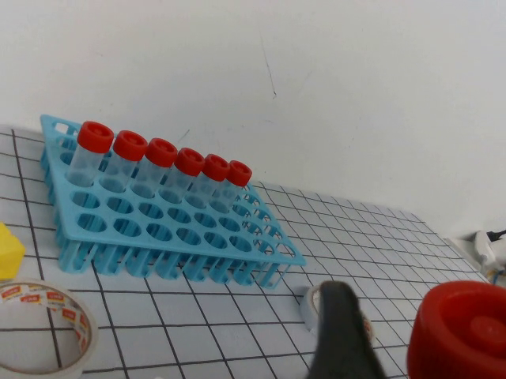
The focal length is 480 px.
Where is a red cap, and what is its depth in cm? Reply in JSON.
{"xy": [96, 137], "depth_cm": 45.0}
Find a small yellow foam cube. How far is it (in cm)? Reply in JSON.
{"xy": [11, 248], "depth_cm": 38.6}
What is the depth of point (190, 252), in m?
0.48
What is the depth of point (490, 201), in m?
1.21
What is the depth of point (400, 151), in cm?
93.4
